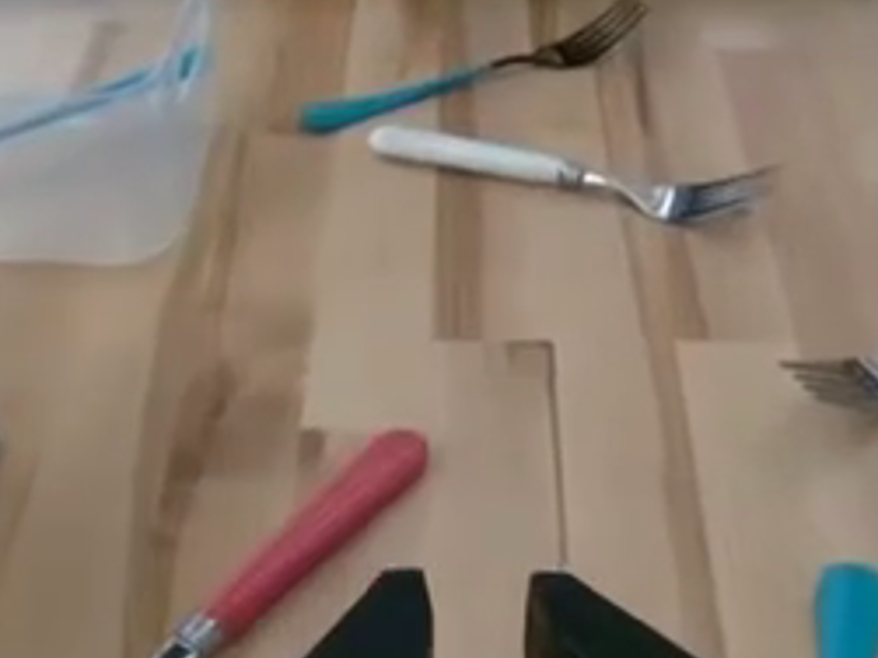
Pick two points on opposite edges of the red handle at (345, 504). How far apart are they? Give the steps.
Physical size ~ 9.1 cm
Edges: (214, 621), (421, 437)
Size in the image = sqrt((421 - 214)**2 + (621 - 437)**2) = 277 px
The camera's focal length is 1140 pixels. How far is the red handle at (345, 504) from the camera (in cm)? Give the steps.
Distance from the camera = focal length * physical size / size in the image = 1140 * 9.1 / 277 = 37.5 cm
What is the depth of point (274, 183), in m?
0.48
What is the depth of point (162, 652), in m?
0.33
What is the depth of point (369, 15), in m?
0.56
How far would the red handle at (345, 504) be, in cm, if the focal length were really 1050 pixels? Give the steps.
Distance from the camera = focal length * physical size / size in the image = 1050 * 9.1 / 277 = 34.5 cm
